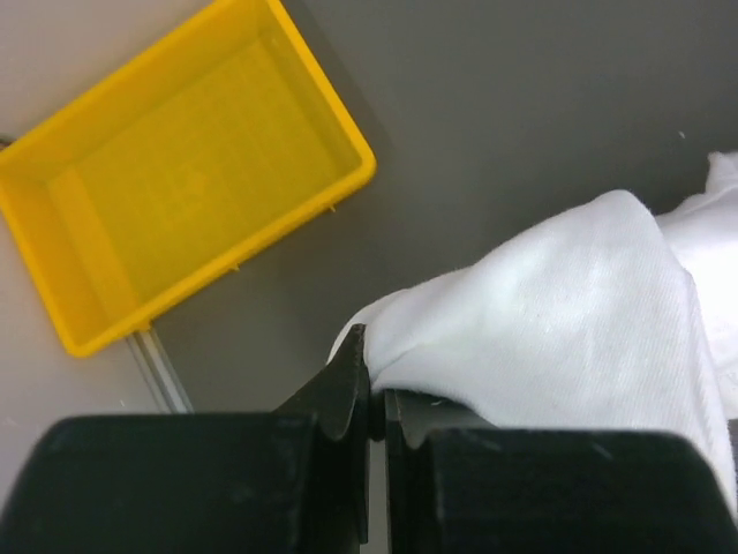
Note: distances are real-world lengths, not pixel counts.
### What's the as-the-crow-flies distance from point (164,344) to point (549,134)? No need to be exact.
Straight line: 48 centimetres.

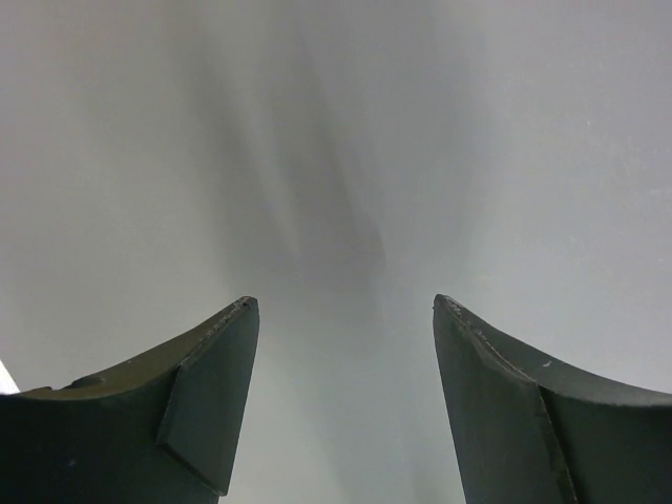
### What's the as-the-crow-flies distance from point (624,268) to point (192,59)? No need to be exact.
Straight line: 21 centimetres.

